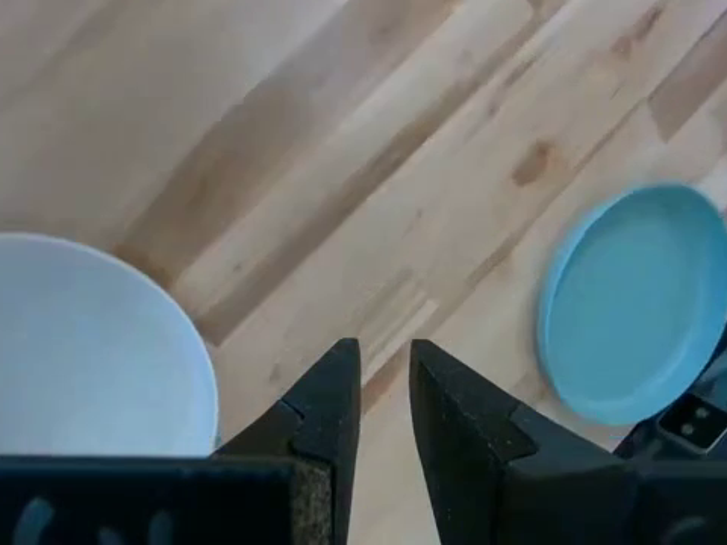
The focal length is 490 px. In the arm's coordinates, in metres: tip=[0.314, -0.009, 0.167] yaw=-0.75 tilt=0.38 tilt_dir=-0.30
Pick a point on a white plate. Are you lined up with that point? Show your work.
White plate: pixel (34, 355)
Spot straight below the gripper: (255, 256)
Gap right in the picture ≈ -0.114 m
Gap up in the picture ≈ -0.045 m
Picture right, in the arm's axes = (cos(yaw), sin(yaw)) = (cos(-0.75), sin(-0.75)) = (0.732, -0.682)
Picture up, in the arm's axes = (-sin(yaw), cos(yaw)) = (0.682, 0.732)
Move = gap right × picture right + gap up × picture up = -0.114 × (0.732, -0.682) + (-0.045) × (0.682, 0.732) = (-0.114, 0.045) m
Target = tip + move = (0.314, -0.009) + (-0.114, 0.045) = (0.200, 0.036) m
Length of the move = √((-0.114)² + 0.045²) = 0.123 m
Lined up (within 0.02 m)? 0.123 ≥ 0.02, so no
